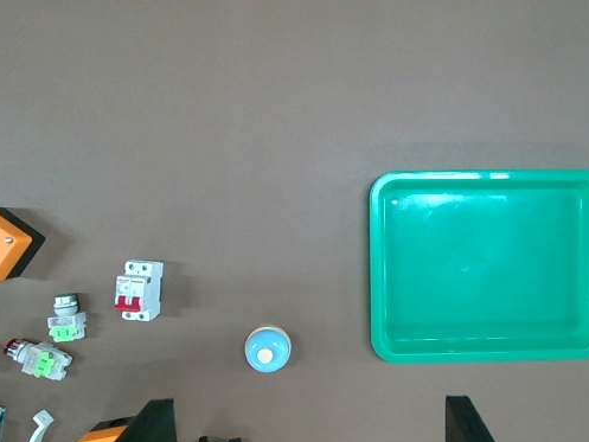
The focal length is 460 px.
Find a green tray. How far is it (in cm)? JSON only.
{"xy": [384, 261], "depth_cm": 63.5}
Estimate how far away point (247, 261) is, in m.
0.649
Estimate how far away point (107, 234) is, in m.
0.642
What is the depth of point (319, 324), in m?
0.656
